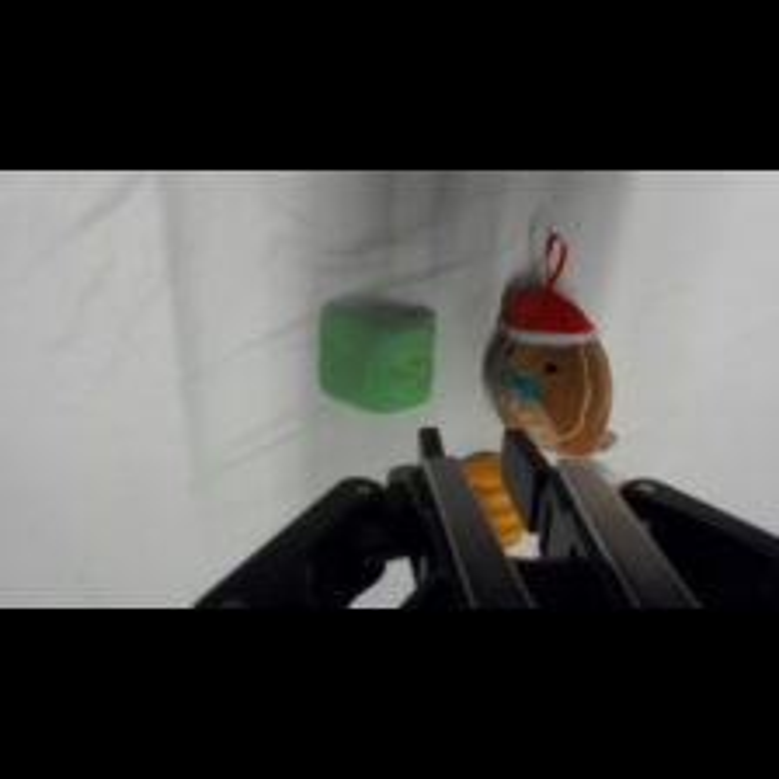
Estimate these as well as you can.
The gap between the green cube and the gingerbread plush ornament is 45 millimetres.
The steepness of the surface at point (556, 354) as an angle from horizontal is 37°.
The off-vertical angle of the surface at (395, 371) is 64°.
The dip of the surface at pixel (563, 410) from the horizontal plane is 19°.
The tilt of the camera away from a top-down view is 19°.
